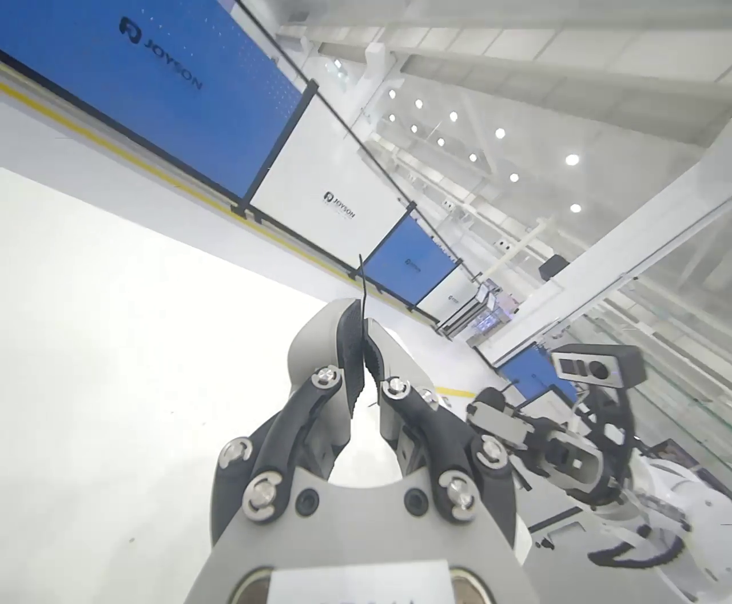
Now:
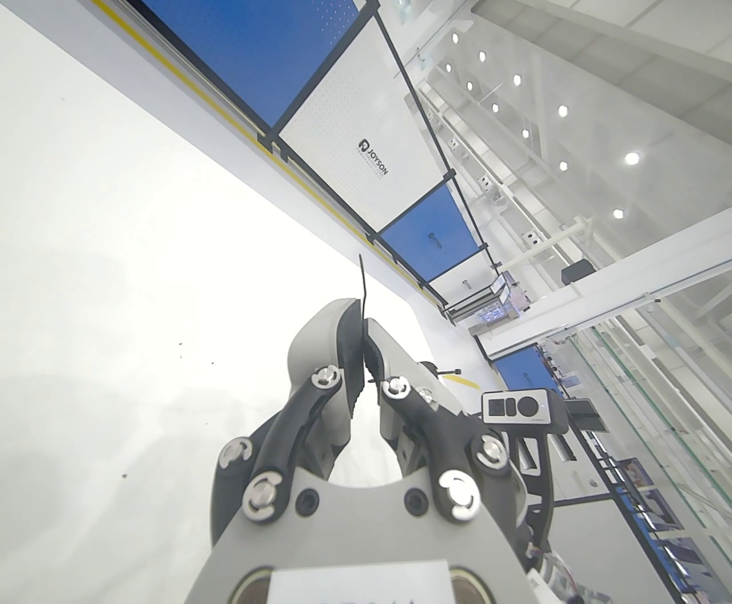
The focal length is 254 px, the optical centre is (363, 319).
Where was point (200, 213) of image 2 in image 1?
[178, 292]
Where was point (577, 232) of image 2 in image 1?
[542, 232]
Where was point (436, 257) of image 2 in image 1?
[417, 280]
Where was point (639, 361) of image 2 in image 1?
[640, 339]
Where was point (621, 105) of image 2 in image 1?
[550, 116]
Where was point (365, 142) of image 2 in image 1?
[329, 193]
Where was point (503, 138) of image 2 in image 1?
[454, 165]
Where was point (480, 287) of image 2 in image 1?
[466, 299]
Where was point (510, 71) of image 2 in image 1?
[446, 110]
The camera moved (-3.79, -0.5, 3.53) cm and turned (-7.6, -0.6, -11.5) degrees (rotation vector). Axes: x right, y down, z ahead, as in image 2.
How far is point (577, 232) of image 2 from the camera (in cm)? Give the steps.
Same point in image 1: (542, 232)
Lens distortion: small
Without the rotation = (542, 232) rotated by (7.6, 0.6, 11.5) degrees = (573, 233)
Parallax in x = 573 - 577 = -4 px, too small to triangulate
Depth ≈ 443.3 cm
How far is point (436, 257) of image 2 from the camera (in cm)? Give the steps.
Same point in image 1: (417, 280)
Lens distortion: small
Without the rotation = (417, 280) rotated by (7.6, 0.6, 11.5) degrees = (432, 257)
Parallax in x = 432 - 436 = -4 px, too small to triangulate
Depth ≈ 325.0 cm
